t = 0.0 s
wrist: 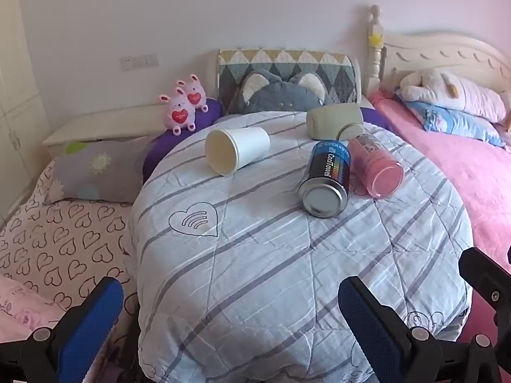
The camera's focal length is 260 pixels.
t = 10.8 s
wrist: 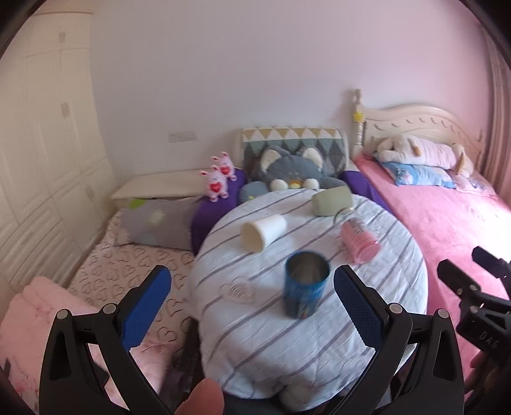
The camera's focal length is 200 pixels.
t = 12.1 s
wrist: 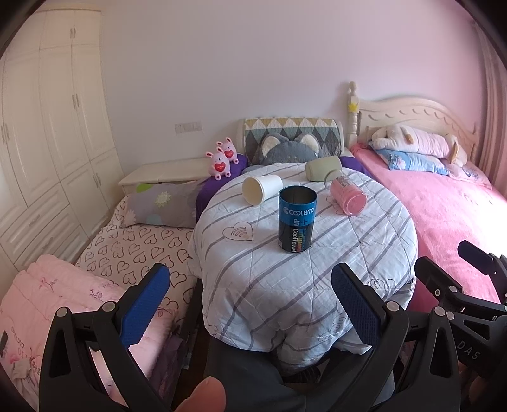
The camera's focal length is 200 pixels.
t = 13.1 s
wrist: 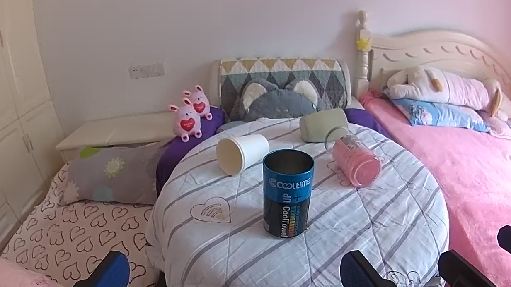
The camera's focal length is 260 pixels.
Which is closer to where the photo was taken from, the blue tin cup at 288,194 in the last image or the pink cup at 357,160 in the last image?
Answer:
the blue tin cup
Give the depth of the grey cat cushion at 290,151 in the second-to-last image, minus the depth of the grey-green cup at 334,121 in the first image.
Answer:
67.9 cm
